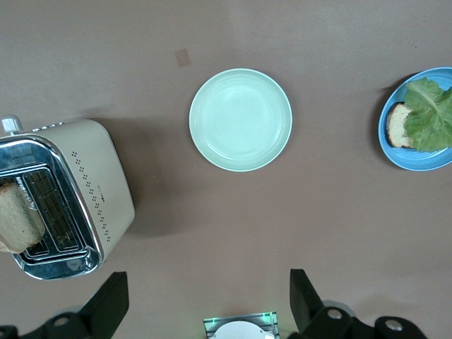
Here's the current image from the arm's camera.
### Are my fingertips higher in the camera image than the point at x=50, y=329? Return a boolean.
True.

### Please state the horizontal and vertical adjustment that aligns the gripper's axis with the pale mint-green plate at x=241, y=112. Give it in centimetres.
The in-plane displacement from the gripper axis to the pale mint-green plate at x=241, y=112 amounts to 4 cm to the right and 15 cm up.

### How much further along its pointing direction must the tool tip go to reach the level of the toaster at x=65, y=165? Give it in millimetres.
I'd say 246 mm.

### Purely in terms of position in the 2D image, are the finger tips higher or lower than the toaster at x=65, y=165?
In the 2D image, the finger tips appear lower than the toaster at x=65, y=165.

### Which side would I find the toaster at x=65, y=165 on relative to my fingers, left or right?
Should be left.

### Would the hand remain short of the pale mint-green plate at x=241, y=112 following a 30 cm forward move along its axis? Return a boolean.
true

